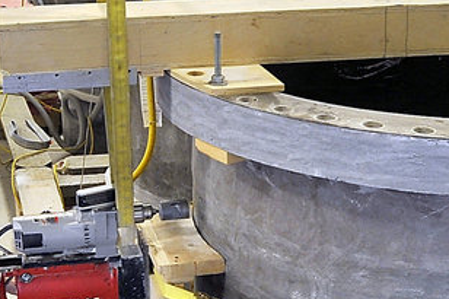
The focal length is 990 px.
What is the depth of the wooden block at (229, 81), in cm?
242.0
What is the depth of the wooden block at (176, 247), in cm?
259.2
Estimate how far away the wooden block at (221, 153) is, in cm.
244.3
